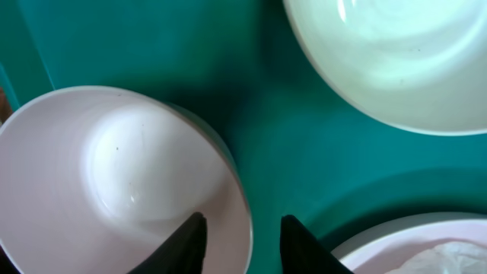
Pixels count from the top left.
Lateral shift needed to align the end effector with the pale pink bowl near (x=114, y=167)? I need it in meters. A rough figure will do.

left: 0.08 m

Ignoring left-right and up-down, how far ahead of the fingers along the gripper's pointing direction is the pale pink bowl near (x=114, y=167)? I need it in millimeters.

roughly 52 mm

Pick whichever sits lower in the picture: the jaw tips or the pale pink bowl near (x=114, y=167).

the jaw tips

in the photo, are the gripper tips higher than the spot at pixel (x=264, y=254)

yes

